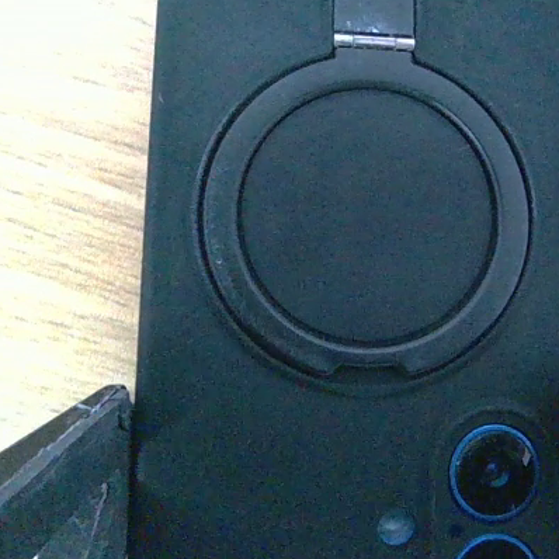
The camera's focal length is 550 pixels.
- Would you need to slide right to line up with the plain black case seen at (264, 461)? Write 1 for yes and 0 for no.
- 0
